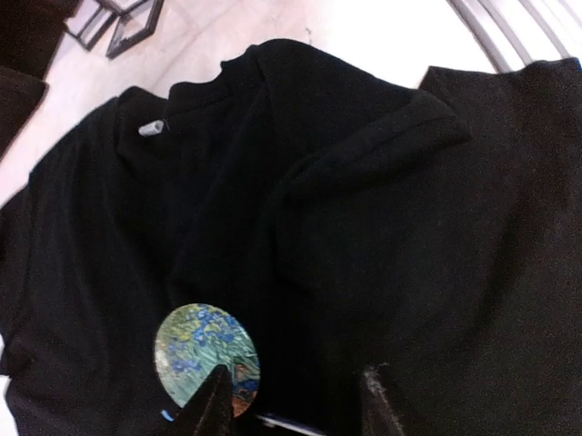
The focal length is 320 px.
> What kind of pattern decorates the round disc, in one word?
Floral
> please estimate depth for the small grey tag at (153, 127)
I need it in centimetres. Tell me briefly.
I'd estimate 21.3 cm.
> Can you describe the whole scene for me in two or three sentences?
A large piece of black fabric, possibly a garment, lies loosely spread over a pale surface, with a colourful round disc and a small grey piece on it. Dark gripper fingers reach in from the bottom edge. Metal bars and a dark-framed object are partly visible around the top.
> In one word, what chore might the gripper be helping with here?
Laundry
